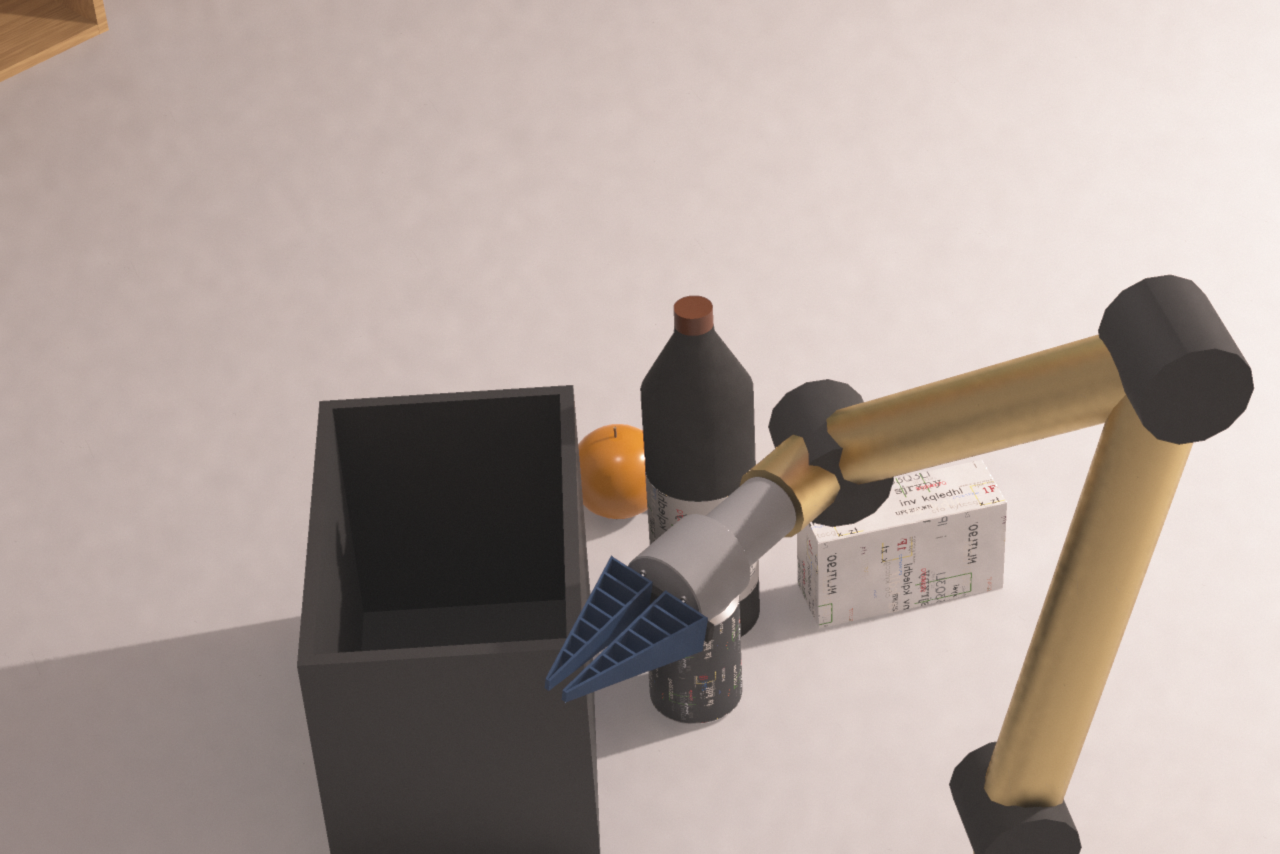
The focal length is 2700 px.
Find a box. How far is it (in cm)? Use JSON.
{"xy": [908, 548], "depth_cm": 217.8}
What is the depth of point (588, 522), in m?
2.326
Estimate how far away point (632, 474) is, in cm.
227.8
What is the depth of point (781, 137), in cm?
278.5
